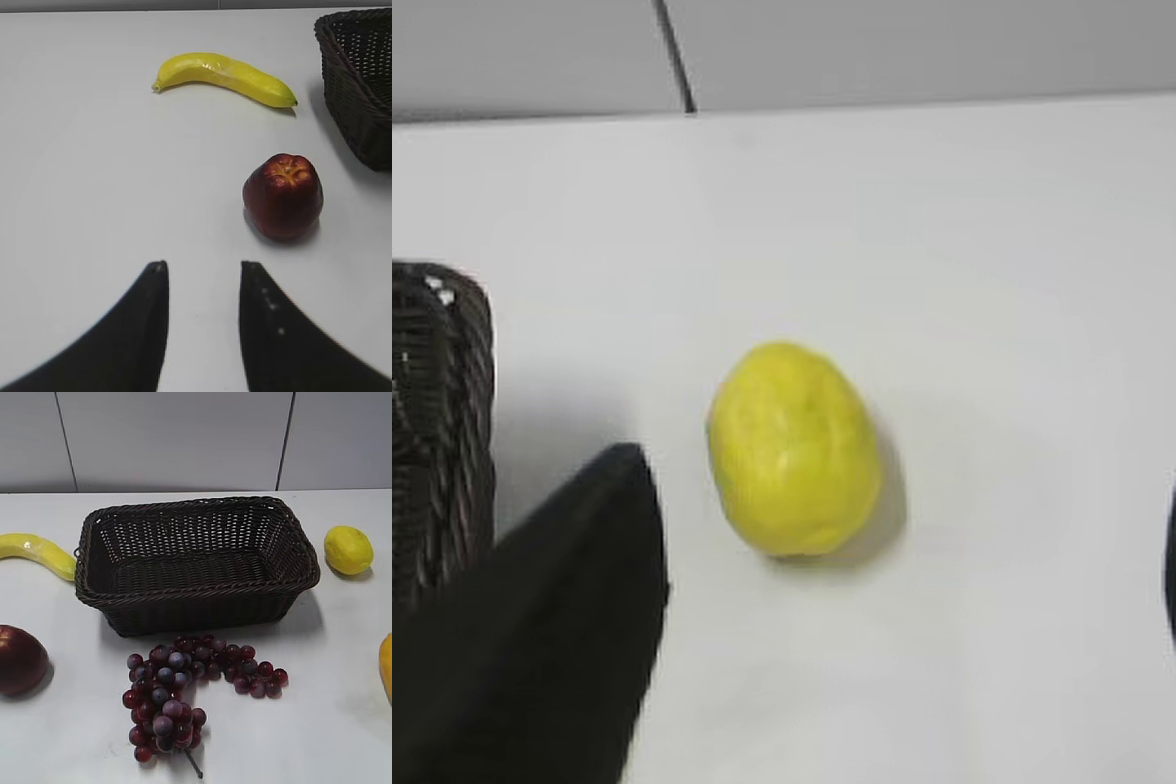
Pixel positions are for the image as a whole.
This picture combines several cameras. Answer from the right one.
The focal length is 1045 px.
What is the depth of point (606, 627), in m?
0.105
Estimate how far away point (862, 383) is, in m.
0.441
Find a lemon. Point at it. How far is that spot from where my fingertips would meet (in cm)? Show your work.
Where the fingertips would meet: pixel (918, 528), depth ≈ 12.1 cm
Lemon: pixel (796, 447), depth ≈ 35.7 cm
Ahead = object depth - fingertip depth = 35.7 - 12.1 = 23.6 cm
Right of the fingertips ≈ -4.4 cm
Down from the fingertips ≈ 2.2 cm
Total distance = sqrt(ahead^2 + right^2 + down^2) = sqrt(23.6^2 + (-4.4)^2 + 2.2^2) = 24.1 cm
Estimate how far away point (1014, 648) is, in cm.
37.2
